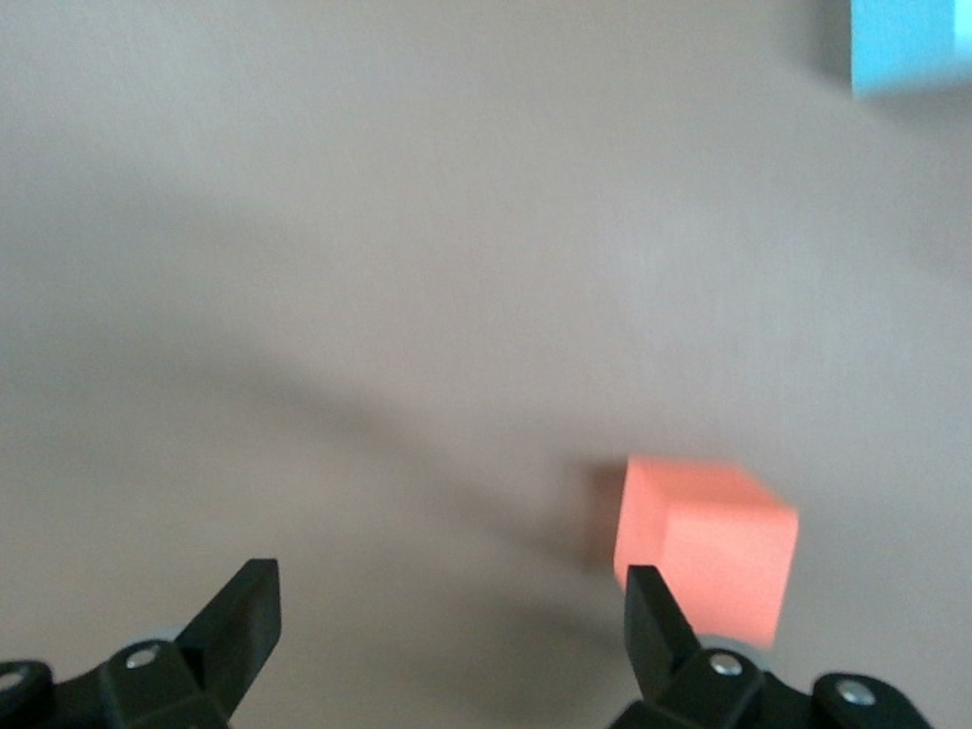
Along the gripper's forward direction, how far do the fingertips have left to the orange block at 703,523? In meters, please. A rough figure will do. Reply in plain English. Along the tool axis, the orange block at 703,523 sits beyond the tool tip by 0.07 m.
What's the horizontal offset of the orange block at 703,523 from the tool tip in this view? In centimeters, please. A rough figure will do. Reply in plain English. Lining my fingers up with the orange block at 703,523 takes a sideways move of 10 cm right.
